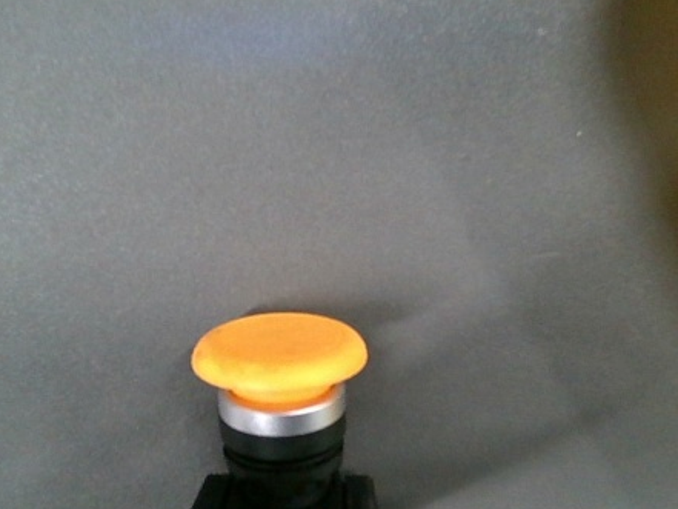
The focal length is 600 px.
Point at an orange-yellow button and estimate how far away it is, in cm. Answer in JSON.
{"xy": [277, 360], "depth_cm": 12.5}
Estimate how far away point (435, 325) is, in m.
0.154
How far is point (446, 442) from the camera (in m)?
0.165
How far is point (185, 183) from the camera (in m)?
0.140
